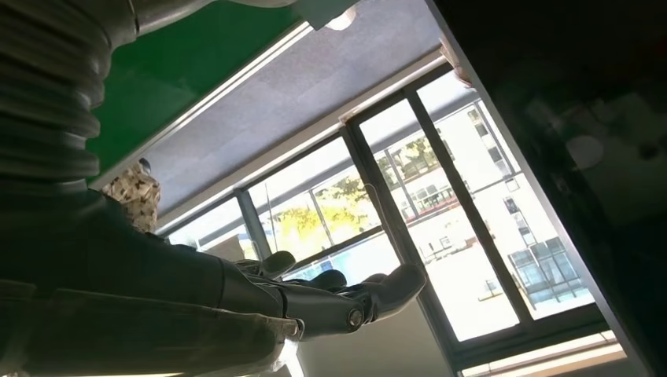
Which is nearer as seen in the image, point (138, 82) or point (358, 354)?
point (138, 82)

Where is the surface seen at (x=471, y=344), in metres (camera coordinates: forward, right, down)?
(2.863, 1.186, 1.293)

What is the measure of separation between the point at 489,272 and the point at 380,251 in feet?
3.187

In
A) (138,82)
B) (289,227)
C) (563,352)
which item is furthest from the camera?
(289,227)

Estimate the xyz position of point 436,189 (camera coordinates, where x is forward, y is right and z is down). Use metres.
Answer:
(3.079, 0.945, -0.029)

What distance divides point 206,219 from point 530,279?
11.172 feet

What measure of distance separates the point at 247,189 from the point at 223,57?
315.1 centimetres

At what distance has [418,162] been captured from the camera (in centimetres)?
315.7

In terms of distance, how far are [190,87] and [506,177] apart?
9.001 feet

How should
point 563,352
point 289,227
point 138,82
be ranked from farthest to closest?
point 289,227, point 563,352, point 138,82

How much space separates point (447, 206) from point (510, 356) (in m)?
1.312

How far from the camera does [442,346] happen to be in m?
2.905

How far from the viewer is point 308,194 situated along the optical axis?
3.638 meters

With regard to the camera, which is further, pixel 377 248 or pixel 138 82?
pixel 377 248

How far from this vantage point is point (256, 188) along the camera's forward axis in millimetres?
3870

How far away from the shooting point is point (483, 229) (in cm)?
289.4

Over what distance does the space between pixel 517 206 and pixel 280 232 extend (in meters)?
2.335

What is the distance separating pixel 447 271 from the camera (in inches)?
117.91

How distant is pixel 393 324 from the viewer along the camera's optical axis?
308.2 cm

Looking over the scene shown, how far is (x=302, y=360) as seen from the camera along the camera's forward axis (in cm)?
339.0

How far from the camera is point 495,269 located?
9.299ft

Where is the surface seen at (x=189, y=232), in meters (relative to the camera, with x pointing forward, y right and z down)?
(4.128, -1.748, 0.481)

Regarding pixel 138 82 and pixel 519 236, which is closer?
pixel 138 82
